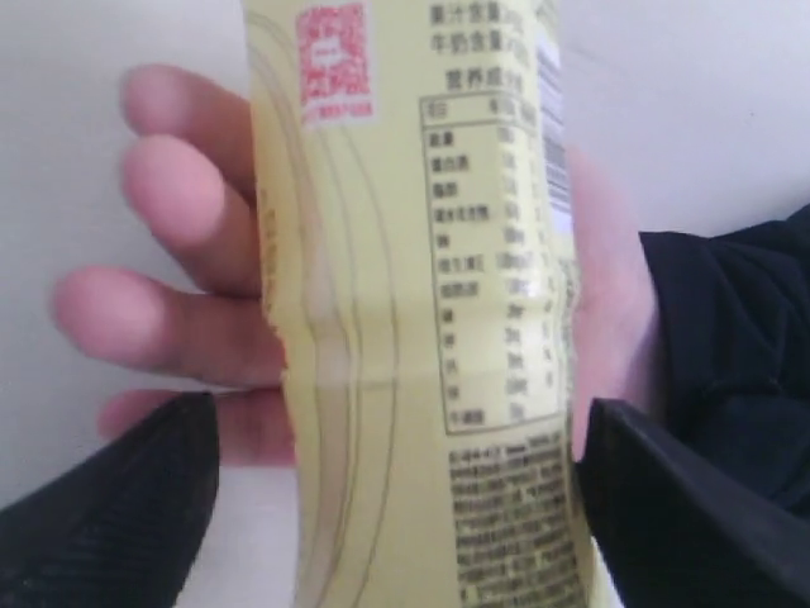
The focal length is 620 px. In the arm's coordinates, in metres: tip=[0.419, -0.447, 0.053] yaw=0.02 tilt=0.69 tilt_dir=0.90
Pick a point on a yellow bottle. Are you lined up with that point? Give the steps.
Yellow bottle: pixel (418, 318)
Going straight down, the gripper lands at: (411, 441)
Gap right in the picture ≈ -0.015 m
Gap up in the picture ≈ 0.020 m
Picture right, in the arm's axes = (cos(yaw), sin(yaw)) = (cos(0.02), sin(0.02)) = (1.000, 0.020)
Picture up, in the arm's axes = (-sin(yaw), cos(yaw)) = (-0.020, 1.000)
Move = gap right × picture right + gap up × picture up = -0.015 × (1.000, 0.020) + 0.020 × (-0.020, 1.000) = (-0.015, 0.020) m
Target = tip + move = (0.419, -0.447) + (-0.015, 0.020) = (0.404, -0.427) m
Length of the move = √((-0.015)² + 0.020²) = 0.025 m
Lined up (within 0.02 m)? 0.025 ≥ 0.02, so no
